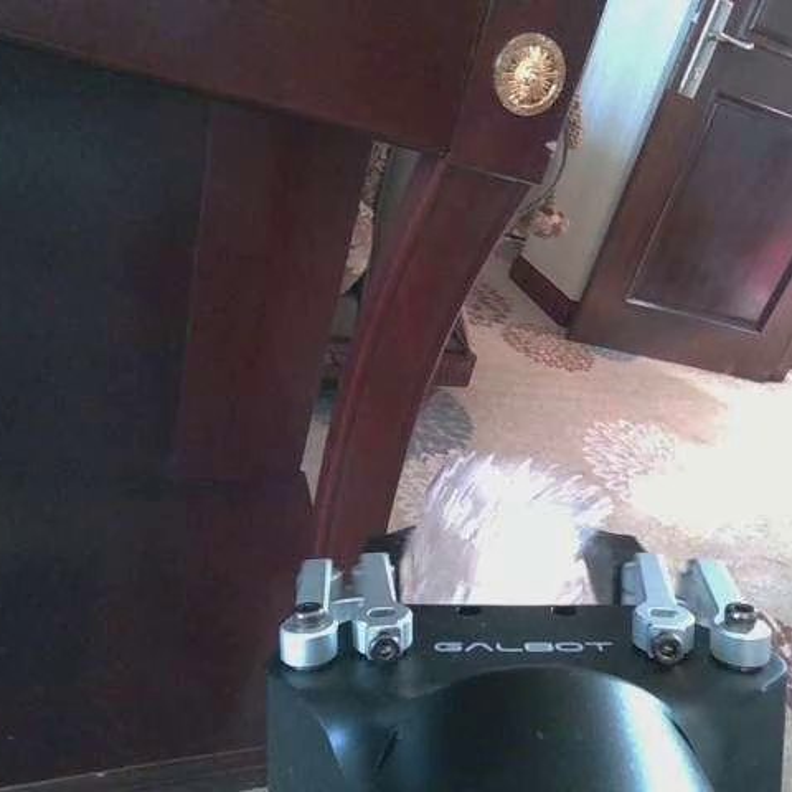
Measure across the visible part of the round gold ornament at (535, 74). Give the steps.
Actual size ≈ 4.3 cm
Opposite edges: (492, 74), (565, 74)
Size in pixels = 565 - 492 = 73 px
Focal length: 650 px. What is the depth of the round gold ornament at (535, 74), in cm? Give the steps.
Depth = focal length · actual size / size in pixels = 650 · 4.3 / 73 = 38.3 cm
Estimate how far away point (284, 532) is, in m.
0.843
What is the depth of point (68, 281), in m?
0.681
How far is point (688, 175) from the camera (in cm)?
175.4
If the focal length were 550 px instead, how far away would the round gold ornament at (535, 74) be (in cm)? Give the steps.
Depth = focal length · actual size / size in pixels = 550 · 4.3 / 73 = 32.4 cm
